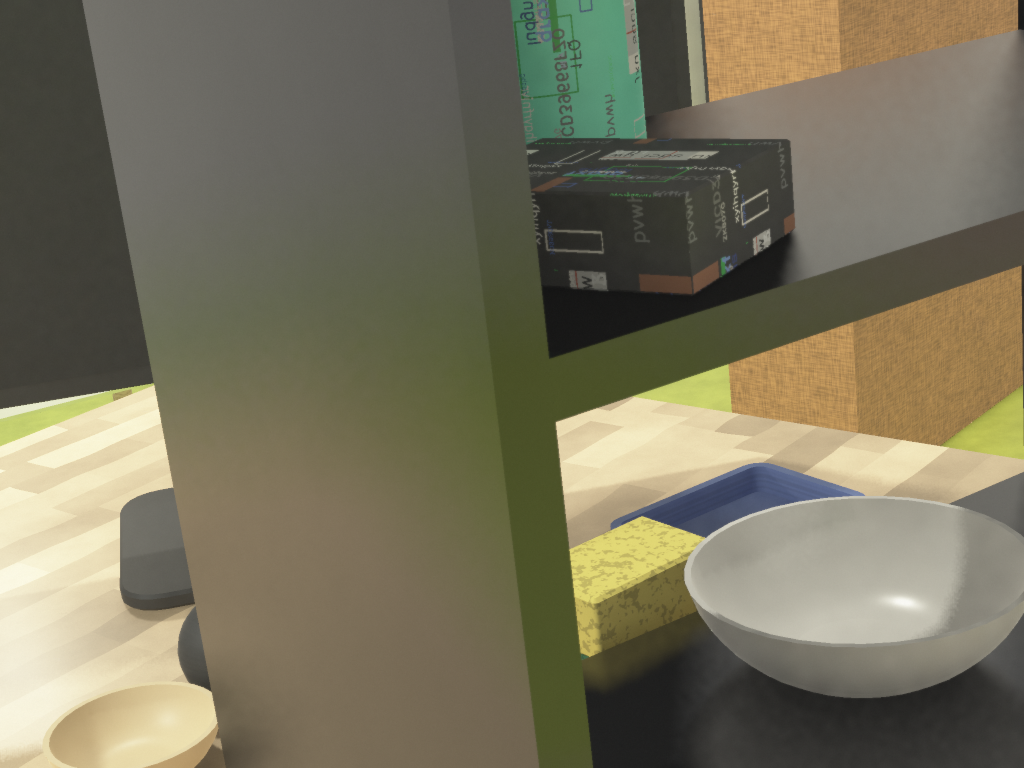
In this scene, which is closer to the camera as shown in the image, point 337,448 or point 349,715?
point 337,448

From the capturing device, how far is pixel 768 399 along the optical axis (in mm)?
2565

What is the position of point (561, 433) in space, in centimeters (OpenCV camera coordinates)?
(3.4, 3.4, 114.8)

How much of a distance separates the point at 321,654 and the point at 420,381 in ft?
0.510

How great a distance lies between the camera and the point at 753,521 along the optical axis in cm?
82.3

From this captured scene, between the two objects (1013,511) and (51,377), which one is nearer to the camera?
(1013,511)

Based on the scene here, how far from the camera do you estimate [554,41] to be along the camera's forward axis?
0.577m

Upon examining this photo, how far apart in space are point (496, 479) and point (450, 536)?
3.8cm

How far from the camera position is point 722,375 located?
314.8 cm

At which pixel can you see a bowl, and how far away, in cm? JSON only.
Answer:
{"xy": [860, 592], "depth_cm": 81.7}

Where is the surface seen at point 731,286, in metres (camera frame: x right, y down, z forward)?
(0.063, -0.028, 0.484)

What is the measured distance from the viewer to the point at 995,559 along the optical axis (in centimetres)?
78.1

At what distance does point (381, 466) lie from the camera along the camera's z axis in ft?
1.638

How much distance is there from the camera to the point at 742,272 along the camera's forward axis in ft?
1.629

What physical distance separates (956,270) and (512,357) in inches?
6.44

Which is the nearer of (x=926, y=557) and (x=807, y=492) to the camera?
(x=926, y=557)

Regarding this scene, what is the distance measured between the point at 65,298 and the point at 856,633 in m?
0.482

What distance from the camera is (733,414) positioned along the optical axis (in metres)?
1.146
